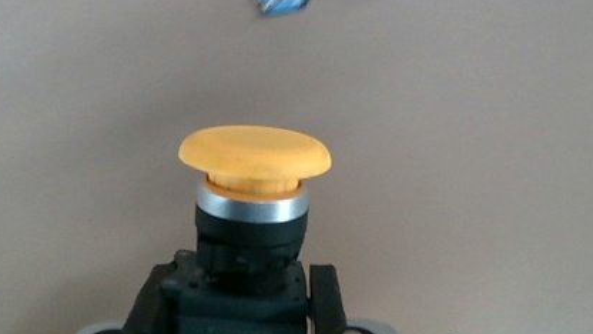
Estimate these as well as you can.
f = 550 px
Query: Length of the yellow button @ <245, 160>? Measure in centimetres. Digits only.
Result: 3.9
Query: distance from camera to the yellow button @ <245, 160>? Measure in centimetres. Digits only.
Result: 14.2
